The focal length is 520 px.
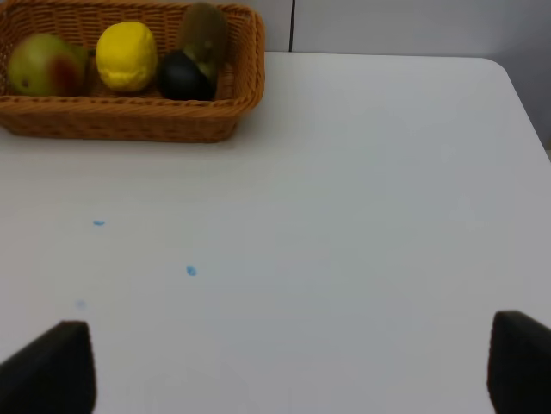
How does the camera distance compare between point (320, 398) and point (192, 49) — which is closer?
point (320, 398)

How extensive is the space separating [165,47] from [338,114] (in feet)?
0.74

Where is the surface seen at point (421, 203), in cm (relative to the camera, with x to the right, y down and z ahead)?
(14.0, -0.6, 50.1)

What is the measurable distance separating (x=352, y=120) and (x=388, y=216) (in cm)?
14.1

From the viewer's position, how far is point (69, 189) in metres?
0.49

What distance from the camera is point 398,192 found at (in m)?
0.51

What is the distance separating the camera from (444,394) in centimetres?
37.8

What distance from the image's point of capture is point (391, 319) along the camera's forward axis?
0.42m

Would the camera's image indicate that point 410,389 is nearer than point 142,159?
Yes

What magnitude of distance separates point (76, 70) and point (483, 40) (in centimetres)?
48.4

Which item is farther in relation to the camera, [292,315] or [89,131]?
[89,131]

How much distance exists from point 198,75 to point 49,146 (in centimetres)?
16.8

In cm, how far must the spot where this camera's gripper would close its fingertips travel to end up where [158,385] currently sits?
28.6

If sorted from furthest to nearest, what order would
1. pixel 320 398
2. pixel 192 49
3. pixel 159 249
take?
pixel 192 49 → pixel 159 249 → pixel 320 398

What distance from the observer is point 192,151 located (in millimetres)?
537

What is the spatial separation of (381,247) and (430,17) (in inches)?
12.90

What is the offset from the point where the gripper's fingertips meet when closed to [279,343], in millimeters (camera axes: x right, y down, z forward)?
(-2, 72, 279)

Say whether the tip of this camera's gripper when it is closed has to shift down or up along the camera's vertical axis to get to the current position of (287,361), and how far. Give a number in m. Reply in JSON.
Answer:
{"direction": "down", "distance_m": 0.083}

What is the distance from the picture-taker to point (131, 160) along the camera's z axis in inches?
20.64

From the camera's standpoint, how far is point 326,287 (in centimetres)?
43.4

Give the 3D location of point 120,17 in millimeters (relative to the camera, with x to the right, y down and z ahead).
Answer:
(-179, -221, 605)

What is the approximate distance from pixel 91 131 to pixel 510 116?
0.46 m

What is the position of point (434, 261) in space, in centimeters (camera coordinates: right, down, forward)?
(13.8, 4.6, 45.6)

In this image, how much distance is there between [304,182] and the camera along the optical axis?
51.3cm

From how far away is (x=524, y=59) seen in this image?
0.67 metres

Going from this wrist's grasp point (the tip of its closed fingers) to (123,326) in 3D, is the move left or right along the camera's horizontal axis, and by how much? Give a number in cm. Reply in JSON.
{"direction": "left", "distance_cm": 12.2}

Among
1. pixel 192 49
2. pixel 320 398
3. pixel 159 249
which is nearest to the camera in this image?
pixel 320 398
